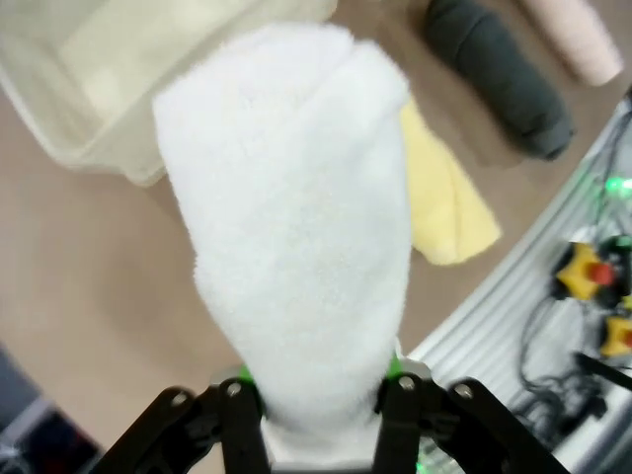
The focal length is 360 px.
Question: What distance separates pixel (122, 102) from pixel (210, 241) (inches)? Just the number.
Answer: 13.1

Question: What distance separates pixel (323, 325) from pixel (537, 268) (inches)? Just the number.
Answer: 23.6

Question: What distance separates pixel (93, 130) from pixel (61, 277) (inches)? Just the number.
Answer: 6.7

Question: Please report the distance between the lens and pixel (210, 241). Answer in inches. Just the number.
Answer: 3.3

